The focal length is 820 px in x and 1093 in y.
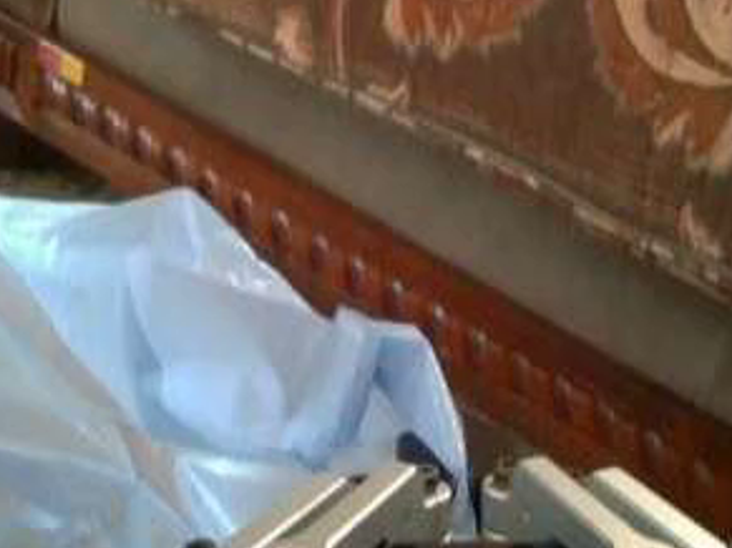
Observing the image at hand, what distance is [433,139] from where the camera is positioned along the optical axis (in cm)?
61.1

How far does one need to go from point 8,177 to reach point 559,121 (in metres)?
0.663

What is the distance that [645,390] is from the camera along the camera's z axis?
2.190 ft

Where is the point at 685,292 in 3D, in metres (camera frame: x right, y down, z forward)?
(0.252, 0.011, 0.635)

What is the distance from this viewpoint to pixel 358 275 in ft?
2.438

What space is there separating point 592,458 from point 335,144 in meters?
0.297

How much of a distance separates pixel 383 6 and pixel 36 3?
0.426 meters

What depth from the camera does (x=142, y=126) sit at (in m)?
0.803

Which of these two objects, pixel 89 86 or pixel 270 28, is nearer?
pixel 270 28

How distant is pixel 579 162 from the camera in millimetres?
553

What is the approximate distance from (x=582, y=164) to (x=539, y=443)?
0.219m

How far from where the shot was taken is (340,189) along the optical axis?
0.746 m

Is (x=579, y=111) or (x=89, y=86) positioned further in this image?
(x=89, y=86)

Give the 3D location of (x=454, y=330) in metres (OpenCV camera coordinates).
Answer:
(0.077, 0.036, 0.716)

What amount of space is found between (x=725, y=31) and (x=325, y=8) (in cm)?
28.2

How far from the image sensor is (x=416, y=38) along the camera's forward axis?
58.4 centimetres

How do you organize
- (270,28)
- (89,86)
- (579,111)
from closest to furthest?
(579,111) < (270,28) < (89,86)

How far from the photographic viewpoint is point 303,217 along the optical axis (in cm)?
75.5

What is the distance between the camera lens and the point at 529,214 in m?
0.673

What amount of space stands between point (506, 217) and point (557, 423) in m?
0.137

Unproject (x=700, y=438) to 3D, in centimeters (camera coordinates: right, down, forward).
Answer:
(27.0, 9.9, 65.6)

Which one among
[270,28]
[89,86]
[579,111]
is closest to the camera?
[579,111]
